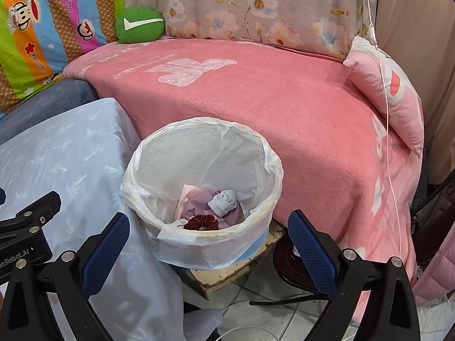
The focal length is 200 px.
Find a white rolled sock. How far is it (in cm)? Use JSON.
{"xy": [223, 201], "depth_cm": 43.8}
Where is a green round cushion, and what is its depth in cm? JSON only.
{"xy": [139, 25], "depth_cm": 102.5}
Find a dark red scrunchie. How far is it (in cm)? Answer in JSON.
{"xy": [202, 222], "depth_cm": 40.0}
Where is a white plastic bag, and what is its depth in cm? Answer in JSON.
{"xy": [208, 150], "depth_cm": 42.6}
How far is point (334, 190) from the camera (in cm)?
29.8
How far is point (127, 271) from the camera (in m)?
0.192
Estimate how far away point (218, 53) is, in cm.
70.1
